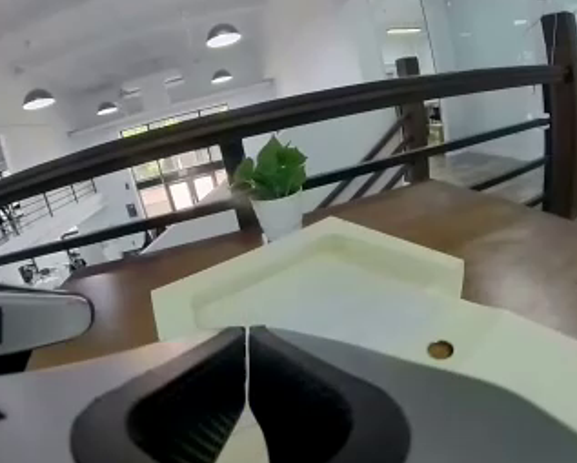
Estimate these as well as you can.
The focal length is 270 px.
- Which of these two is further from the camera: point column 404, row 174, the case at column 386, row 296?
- Point column 404, row 174
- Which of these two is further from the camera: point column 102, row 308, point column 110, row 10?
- Point column 110, row 10
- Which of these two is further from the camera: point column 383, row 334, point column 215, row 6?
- Point column 215, row 6
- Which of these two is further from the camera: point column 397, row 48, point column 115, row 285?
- Point column 397, row 48
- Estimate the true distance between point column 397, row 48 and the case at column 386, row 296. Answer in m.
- 4.28 m
